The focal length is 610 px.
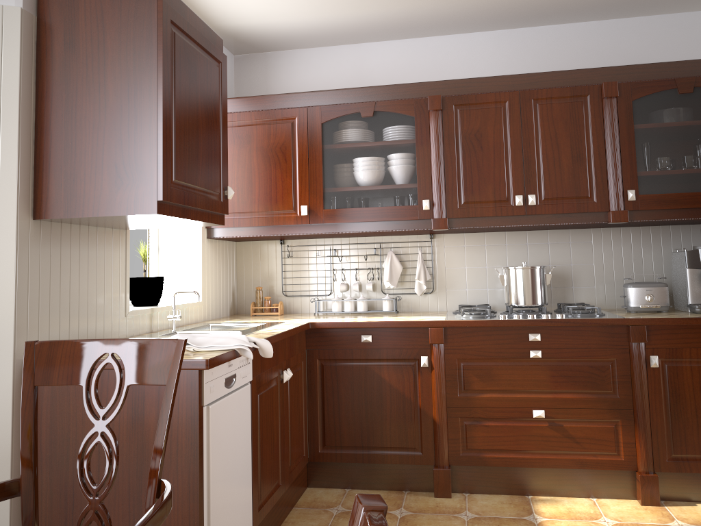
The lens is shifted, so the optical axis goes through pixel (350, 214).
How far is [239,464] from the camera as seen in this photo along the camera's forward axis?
2.06 metres

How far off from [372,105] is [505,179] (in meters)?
0.78

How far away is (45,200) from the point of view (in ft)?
6.46

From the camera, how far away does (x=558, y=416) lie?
2.78 m

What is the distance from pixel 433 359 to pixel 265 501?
100 cm

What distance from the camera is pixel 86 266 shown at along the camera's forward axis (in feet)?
7.36

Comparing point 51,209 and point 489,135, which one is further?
point 489,135

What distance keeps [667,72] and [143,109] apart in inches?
96.6

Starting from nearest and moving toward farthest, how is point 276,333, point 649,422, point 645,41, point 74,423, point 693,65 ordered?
point 74,423 < point 276,333 < point 649,422 < point 693,65 < point 645,41

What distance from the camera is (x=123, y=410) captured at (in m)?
1.84

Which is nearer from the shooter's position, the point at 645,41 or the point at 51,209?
the point at 51,209

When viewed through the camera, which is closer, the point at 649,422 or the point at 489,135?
the point at 649,422

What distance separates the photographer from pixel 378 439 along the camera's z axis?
2.92 meters

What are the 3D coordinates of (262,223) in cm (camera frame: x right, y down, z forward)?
(-47, 5, 324)

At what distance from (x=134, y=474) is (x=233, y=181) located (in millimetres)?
1764

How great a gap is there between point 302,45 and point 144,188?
2.07m

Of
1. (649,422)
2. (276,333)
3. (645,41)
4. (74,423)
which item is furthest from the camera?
(645,41)

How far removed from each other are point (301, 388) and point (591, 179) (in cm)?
174

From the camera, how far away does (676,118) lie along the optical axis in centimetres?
291

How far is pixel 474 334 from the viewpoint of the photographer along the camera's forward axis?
9.45 ft

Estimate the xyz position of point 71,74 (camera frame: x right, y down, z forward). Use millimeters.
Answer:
(-918, -461, 1991)

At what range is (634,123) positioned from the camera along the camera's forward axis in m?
2.95

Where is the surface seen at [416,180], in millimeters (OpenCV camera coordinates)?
(340, -175, 3116)
